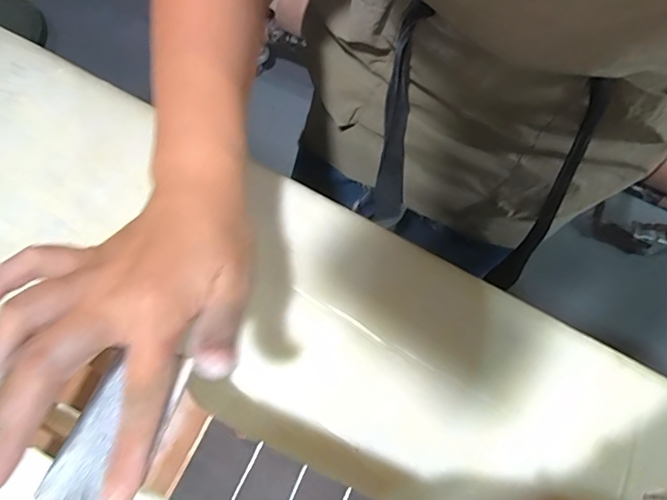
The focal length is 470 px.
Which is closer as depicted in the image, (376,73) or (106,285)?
(106,285)

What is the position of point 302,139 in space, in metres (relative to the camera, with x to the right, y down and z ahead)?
(-0.041, -0.144, 0.600)

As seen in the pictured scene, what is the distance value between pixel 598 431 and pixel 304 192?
220 mm

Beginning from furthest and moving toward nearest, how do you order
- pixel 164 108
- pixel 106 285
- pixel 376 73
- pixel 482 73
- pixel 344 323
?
pixel 376 73
pixel 482 73
pixel 344 323
pixel 164 108
pixel 106 285

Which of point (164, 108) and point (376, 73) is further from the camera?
point (376, 73)

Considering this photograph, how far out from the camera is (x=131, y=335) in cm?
19.6

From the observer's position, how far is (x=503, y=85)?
366mm

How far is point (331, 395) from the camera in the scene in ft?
0.867

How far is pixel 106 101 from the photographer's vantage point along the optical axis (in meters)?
0.341

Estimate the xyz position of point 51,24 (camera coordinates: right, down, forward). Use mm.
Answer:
(-887, -708, 1391)

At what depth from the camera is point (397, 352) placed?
28.0cm

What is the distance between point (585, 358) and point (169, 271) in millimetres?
241

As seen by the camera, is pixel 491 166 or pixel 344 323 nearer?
pixel 344 323

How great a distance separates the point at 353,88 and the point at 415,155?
0.094 meters

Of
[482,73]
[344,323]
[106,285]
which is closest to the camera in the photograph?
[106,285]

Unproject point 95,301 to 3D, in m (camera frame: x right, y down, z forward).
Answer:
(-0.103, 0.022, 0.198)

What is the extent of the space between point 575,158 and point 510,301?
17.6 centimetres

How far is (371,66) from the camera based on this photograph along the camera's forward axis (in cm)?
45.6

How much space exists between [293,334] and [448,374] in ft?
0.300

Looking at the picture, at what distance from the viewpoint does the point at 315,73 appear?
0.484m

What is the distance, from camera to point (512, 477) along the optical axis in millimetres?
255

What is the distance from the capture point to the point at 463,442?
0.848 ft

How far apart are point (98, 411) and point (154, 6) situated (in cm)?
22.7
